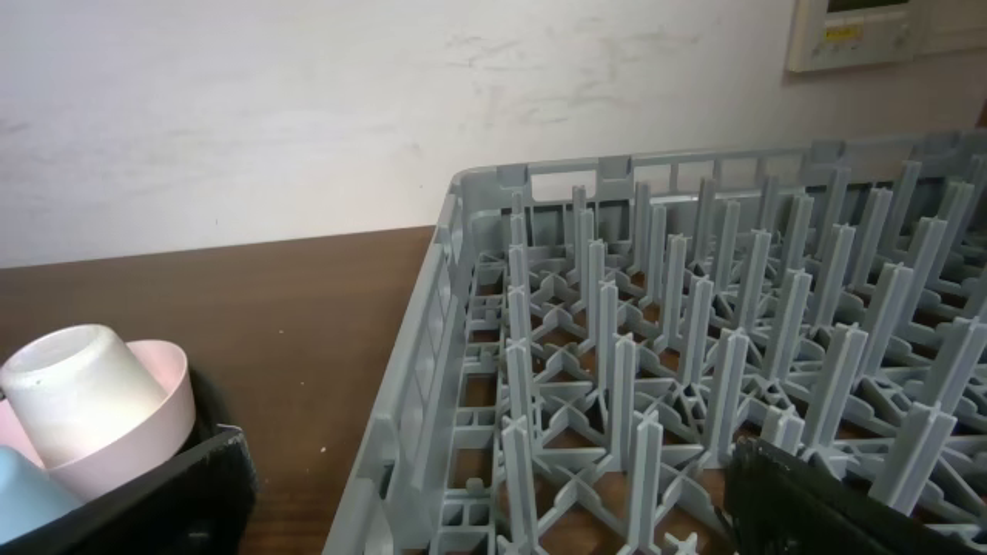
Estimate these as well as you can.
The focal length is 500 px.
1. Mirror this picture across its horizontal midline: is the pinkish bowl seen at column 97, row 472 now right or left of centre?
left
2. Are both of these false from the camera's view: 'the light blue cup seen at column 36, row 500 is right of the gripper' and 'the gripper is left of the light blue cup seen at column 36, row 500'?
yes
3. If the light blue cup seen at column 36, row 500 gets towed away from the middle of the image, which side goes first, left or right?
left
